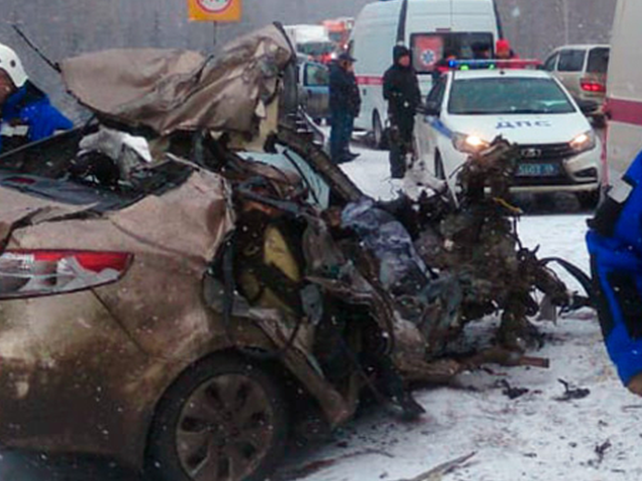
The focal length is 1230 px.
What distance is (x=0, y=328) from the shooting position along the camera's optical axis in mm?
4842

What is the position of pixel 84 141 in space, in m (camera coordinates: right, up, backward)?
(-1.16, 0.49, -6.21)

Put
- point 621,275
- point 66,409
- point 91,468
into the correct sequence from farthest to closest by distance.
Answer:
point 91,468
point 66,409
point 621,275

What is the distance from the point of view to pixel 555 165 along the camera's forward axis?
528 inches

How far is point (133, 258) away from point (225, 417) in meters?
0.82

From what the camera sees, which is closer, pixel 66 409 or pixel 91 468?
pixel 66 409

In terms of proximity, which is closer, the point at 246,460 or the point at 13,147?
the point at 246,460

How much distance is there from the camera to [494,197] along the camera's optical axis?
6857 millimetres

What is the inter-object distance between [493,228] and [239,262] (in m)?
1.92

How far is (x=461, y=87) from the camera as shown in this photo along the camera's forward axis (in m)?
15.0

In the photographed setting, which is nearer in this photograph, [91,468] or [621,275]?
[621,275]

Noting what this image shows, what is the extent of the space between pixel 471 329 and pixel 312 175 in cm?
158

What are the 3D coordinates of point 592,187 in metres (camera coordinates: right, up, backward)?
(3.03, 0.59, -13.48)

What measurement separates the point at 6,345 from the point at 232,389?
3.26 ft

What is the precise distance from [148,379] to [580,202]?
976 centimetres

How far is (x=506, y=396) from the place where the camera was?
21.0ft

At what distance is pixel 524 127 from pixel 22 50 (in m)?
33.2

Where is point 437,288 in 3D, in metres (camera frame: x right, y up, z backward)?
(0.61, -0.25, -6.34)

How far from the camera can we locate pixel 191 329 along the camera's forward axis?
5182mm

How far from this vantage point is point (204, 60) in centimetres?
634

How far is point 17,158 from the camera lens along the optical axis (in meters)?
6.31

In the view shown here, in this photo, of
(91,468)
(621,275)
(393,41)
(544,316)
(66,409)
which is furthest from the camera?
(393,41)

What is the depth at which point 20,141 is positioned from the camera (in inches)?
264
